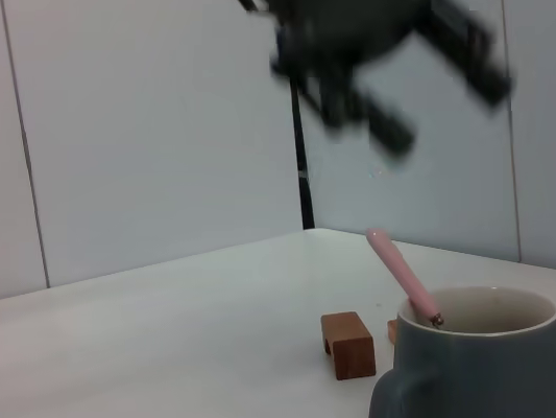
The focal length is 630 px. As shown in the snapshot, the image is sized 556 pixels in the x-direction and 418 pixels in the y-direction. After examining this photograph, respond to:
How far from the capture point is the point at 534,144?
68.0 cm

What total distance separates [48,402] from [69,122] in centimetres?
46.9

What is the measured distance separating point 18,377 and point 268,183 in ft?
1.848

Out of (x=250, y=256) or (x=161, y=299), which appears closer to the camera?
(x=161, y=299)

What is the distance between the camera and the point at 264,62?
1008mm

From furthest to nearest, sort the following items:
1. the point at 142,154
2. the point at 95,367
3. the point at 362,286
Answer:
1. the point at 142,154
2. the point at 362,286
3. the point at 95,367

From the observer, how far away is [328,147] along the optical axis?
102.5 cm

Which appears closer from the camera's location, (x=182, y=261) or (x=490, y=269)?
(x=490, y=269)

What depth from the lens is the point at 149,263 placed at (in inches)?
37.10

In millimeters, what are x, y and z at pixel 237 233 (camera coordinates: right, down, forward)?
(-66, 40, 1017)

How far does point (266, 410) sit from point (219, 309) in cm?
25.2

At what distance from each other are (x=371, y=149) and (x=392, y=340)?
448 mm

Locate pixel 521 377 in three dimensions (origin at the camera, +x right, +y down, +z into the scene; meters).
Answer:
(0.108, 0.075, 0.285)

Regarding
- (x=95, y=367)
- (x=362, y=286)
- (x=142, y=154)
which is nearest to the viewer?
(x=95, y=367)

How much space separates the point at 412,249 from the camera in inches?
33.90

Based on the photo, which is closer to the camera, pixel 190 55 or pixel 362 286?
pixel 362 286

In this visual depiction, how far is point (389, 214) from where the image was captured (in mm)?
923

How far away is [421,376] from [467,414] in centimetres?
2.5

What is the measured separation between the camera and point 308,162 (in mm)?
1089

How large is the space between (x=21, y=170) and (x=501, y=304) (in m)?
0.678

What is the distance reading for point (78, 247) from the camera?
0.886m

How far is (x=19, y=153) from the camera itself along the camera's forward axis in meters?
0.832

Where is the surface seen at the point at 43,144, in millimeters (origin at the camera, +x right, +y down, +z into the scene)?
(-313, -86, 845)
